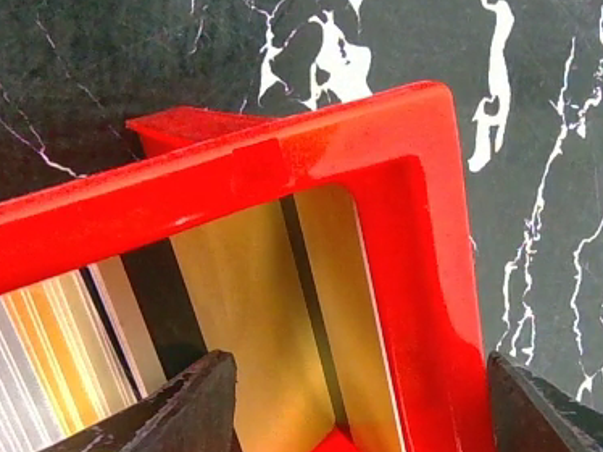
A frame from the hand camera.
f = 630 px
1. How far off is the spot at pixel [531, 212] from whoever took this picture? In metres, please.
It's 0.218 m away.
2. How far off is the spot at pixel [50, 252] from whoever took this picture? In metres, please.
It's 0.083 m away.
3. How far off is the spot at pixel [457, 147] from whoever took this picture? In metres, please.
It's 0.107 m away.
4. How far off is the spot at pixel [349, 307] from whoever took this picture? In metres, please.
It's 0.141 m away.
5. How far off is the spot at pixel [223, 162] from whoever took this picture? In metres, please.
It's 0.090 m away.
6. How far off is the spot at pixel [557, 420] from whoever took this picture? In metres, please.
It's 0.094 m away.
